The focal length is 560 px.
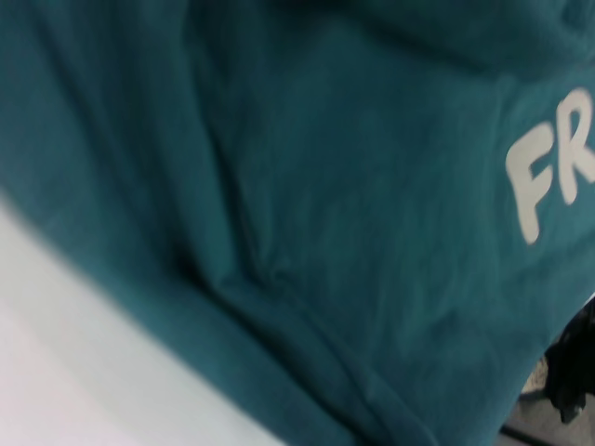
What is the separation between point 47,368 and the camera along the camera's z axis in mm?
158

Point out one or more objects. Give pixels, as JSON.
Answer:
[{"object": "lettering", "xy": [548, 177]}]
